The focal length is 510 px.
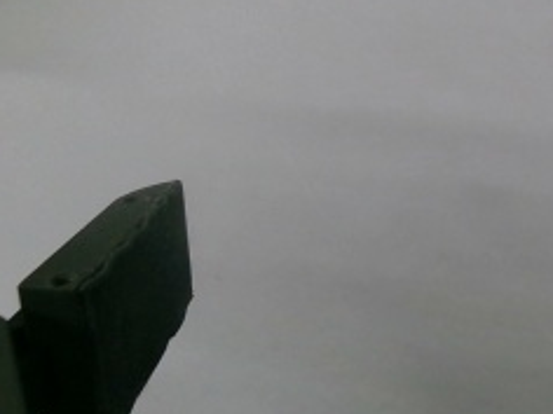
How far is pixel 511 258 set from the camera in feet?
0.48

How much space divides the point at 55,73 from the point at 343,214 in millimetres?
135

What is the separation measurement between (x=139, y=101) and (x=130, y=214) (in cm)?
12.8

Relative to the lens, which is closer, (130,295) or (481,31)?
(130,295)

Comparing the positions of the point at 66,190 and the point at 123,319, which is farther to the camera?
the point at 66,190

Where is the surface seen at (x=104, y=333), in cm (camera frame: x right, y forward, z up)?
(-2.2, 7.0, -1.6)

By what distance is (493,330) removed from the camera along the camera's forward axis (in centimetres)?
13.9

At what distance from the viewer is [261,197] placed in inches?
6.77

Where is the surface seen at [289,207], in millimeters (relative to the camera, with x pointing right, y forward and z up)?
(5, 169, 0)

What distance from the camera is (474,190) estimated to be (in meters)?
0.16

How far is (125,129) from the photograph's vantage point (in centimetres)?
19.6

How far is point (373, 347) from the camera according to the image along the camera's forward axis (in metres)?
0.14

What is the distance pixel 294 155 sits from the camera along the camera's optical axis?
0.584 feet

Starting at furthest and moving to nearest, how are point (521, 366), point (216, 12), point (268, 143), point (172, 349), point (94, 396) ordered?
point (216, 12)
point (268, 143)
point (172, 349)
point (521, 366)
point (94, 396)

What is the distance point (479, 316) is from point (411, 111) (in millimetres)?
77

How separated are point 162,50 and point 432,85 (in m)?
0.11

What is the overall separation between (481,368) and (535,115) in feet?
0.30

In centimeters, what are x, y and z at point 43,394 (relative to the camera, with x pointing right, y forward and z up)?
(-2.9, 7.1, -2.4)

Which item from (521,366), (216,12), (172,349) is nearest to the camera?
(521,366)

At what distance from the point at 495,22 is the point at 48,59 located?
0.606ft

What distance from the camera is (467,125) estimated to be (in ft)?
0.56

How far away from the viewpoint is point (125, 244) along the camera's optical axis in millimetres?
76
